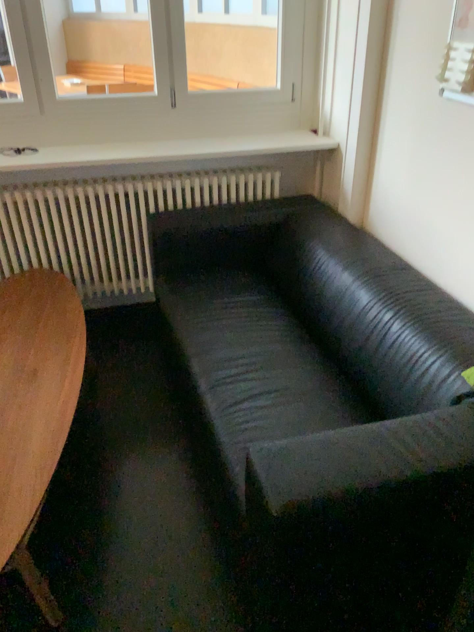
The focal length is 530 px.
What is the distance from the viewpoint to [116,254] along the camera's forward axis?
2752mm

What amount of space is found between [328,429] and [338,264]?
0.70 m

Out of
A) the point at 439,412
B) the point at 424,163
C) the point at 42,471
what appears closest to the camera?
the point at 439,412

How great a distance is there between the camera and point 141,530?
1.72 m

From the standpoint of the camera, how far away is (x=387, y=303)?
172 centimetres

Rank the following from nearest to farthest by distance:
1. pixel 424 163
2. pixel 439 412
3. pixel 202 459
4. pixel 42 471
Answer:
pixel 439 412 → pixel 42 471 → pixel 202 459 → pixel 424 163

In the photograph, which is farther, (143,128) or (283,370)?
(143,128)

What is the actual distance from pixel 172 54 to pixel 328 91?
0.77 m

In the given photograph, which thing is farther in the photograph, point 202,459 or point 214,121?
point 214,121

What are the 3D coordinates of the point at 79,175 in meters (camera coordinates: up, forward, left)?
(0.65, 2.55, 0.76)

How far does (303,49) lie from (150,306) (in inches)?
60.7

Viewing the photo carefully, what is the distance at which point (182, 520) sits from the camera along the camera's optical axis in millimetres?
1753

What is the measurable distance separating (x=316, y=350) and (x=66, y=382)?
0.87 m

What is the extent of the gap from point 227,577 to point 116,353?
1300 millimetres

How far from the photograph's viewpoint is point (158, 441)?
6.74ft

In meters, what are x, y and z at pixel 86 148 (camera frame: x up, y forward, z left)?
(0.77, 2.51, 0.71)

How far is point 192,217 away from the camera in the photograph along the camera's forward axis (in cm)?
241

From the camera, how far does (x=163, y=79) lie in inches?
101

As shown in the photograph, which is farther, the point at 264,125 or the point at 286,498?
the point at 264,125

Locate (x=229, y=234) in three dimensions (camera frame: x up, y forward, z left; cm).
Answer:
(35, 247, 3)

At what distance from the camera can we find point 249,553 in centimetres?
136

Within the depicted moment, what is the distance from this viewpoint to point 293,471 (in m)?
1.09

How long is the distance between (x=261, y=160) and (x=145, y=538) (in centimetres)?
192
